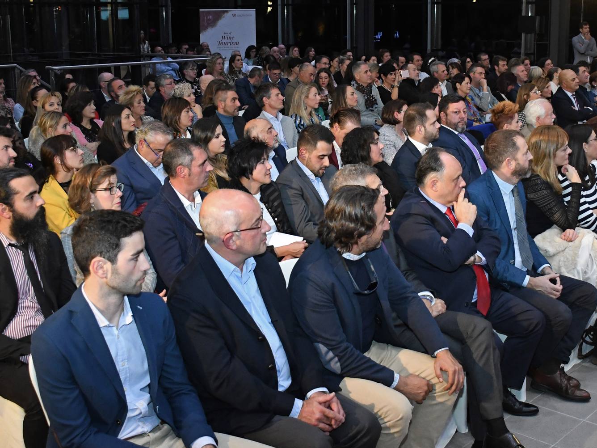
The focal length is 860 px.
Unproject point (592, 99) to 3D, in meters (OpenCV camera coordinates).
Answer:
(3.48, -1.48, 9.97)

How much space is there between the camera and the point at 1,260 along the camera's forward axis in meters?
3.56

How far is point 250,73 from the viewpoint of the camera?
10.6 meters

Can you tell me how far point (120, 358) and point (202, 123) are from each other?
267cm

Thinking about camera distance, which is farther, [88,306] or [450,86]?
[450,86]

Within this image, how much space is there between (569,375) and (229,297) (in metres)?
2.25

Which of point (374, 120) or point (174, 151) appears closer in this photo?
point (174, 151)

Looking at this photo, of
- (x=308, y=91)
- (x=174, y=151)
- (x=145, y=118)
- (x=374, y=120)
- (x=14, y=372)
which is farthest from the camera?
(x=374, y=120)

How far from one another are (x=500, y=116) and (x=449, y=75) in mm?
4512

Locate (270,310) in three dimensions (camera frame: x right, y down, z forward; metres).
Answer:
(-0.10, 0.32, 3.26)

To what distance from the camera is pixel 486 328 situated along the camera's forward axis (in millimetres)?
3757

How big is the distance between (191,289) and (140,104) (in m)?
4.27

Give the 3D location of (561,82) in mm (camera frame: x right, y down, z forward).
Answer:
(2922, -1582, 9405)

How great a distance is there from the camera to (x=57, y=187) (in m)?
4.80

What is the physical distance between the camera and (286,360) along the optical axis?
3.29 meters

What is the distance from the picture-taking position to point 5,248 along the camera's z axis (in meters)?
3.59

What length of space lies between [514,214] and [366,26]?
553 inches

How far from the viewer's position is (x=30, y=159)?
5879 mm

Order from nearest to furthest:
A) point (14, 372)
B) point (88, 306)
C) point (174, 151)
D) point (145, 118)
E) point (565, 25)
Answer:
1. point (88, 306)
2. point (14, 372)
3. point (174, 151)
4. point (145, 118)
5. point (565, 25)

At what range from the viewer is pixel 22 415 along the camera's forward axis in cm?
350

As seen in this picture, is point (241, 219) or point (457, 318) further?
point (457, 318)

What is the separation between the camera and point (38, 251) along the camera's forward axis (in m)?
3.62

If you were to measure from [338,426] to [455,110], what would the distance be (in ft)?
12.9
